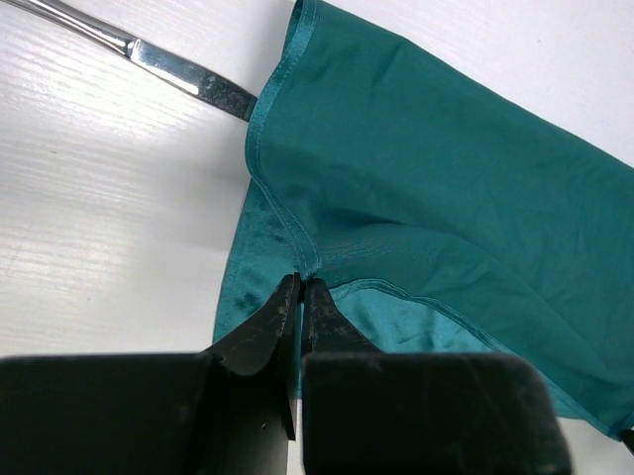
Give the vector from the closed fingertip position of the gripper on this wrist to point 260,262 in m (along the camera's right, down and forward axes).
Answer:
(-0.032, -0.004, 0.095)

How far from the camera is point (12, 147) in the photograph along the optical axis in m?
0.192

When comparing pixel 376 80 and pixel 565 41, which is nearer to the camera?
pixel 376 80

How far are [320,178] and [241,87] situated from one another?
0.227 feet

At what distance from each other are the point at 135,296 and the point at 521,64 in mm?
300

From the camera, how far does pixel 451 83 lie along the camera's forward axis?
0.252m

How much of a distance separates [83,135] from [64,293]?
0.290 feet

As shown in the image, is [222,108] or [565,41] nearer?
[222,108]

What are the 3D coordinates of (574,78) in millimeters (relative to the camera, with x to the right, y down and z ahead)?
(192, -124, 289)

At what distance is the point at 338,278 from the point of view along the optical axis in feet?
0.860

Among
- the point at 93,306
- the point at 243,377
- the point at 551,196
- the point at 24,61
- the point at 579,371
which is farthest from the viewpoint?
the point at 579,371

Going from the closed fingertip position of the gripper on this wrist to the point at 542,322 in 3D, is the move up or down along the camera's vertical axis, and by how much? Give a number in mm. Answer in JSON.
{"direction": "down", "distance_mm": 53}

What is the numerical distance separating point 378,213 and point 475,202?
0.261 feet

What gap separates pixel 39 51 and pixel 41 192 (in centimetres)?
6.8

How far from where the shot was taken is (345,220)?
0.256 meters

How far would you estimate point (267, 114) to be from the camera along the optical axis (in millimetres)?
222

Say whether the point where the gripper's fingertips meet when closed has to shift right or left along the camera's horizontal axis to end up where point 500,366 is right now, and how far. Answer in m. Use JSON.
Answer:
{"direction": "right", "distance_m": 0.021}

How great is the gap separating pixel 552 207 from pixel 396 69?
0.584ft

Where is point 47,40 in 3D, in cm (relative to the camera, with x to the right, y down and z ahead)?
(-13.2, -9.8, 18.6)

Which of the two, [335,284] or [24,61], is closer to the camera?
[24,61]

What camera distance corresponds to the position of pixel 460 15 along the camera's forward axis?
24.8 centimetres

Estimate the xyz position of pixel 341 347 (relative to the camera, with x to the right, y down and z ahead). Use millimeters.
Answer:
(4, 22, 80)

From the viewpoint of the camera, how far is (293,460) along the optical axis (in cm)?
9.1

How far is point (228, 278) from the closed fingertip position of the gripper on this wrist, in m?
0.106

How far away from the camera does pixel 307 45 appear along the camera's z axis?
21.7cm

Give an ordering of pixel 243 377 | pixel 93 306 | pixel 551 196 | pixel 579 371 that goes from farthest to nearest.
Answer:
pixel 579 371
pixel 551 196
pixel 93 306
pixel 243 377

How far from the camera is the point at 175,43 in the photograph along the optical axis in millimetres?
203
